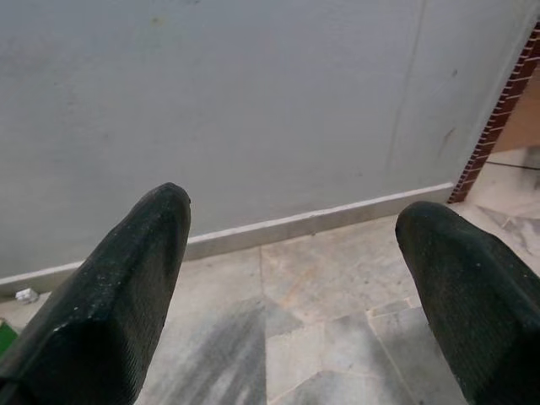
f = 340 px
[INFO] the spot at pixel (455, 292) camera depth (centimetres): 7.4
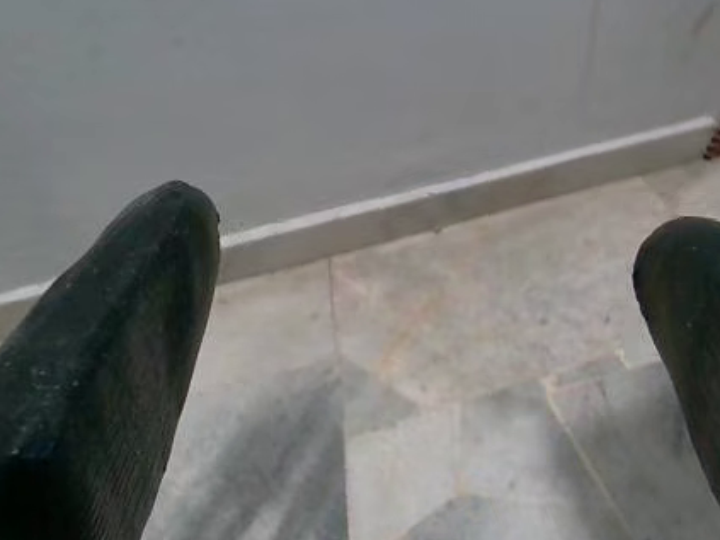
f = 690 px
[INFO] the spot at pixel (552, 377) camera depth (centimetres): 93.8
